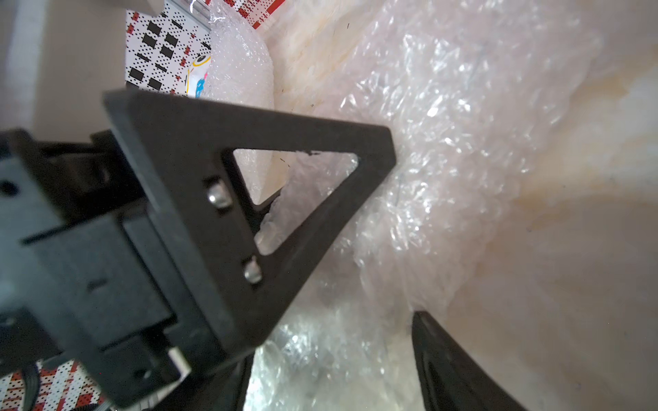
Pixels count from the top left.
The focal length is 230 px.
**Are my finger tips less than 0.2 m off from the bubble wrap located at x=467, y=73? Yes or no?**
Yes.

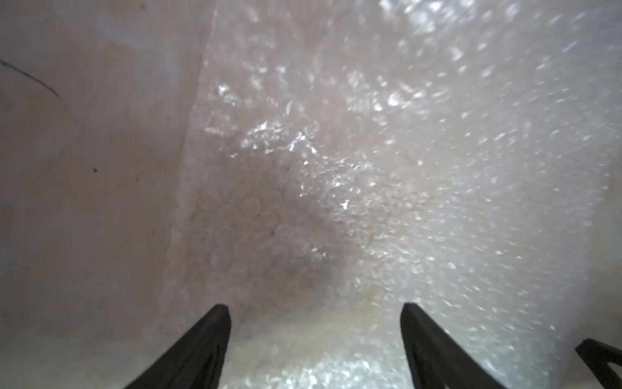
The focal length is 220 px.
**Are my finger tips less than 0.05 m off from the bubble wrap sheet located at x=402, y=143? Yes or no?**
No.

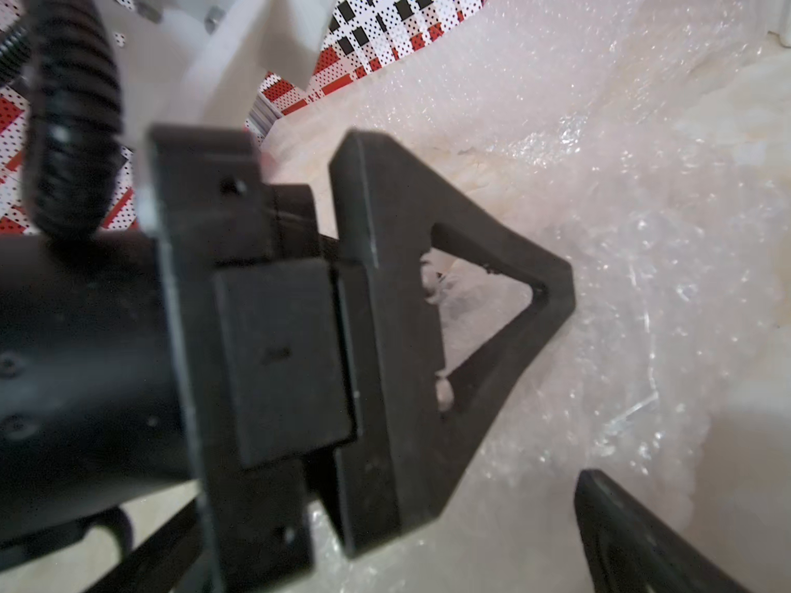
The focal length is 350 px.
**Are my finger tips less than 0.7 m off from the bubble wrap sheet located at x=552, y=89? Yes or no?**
Yes.

